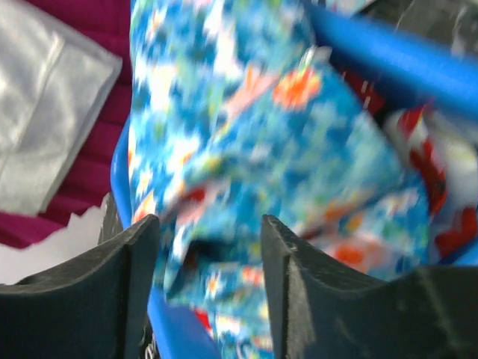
- To centre the blue bin at <472, 89> in the shot, which way should the camera pan, left or right?
A: left
B: right
- B
- Panning which way, left or right, would bring the blue bin at <472, 89> through the centre of the view before it exits?
A: right
B: left
- A
